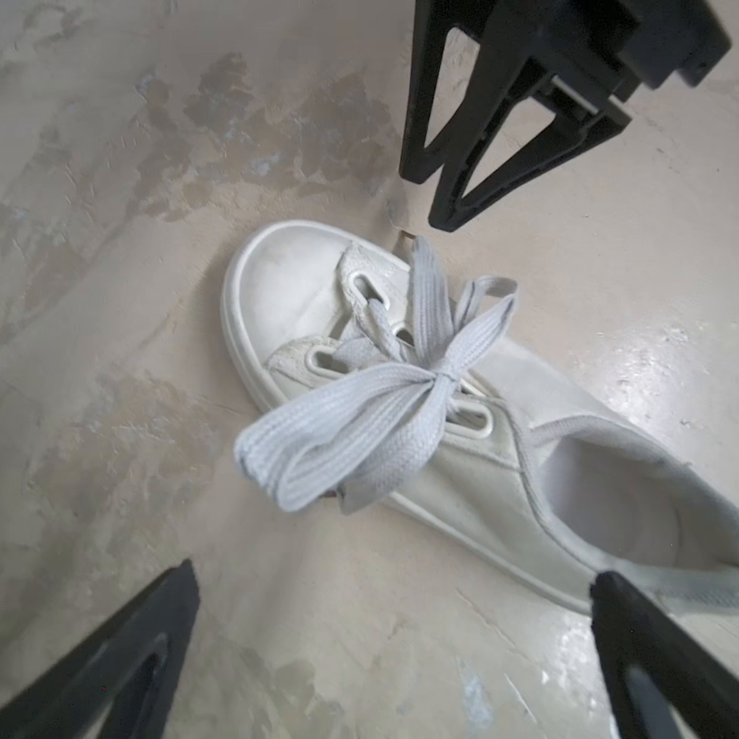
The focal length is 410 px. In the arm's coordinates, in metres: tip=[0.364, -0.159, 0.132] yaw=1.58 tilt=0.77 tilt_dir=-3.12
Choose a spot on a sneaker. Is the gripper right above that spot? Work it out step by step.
Sneaker: pixel (422, 417)
Spot straight below the gripper: (389, 541)
Offset right in the picture: about 0.011 m
Offset up in the picture: about 0.044 m
Picture right, in the arm's axes = (cos(yaw), sin(yaw)) = (cos(1.58), sin(1.58)) = (-0.009, 1.000)
Picture up, in the arm's axes = (-sin(yaw), cos(yaw)) = (-1.000, -0.009)
Move = offset right * picture right + offset up * picture up = 0.011 * (-0.009, 1.000) + 0.044 * (-1.000, -0.009) = (-0.044, 0.011) m
Target = tip + move = (0.364, -0.159) + (-0.044, 0.011) = (0.320, -0.148) m
Distance to move = sqrt((-0.044)^2 + 0.011^2) = 0.045 m
Lined up (within 0.02 m)? 0.045 >= 0.02, so no
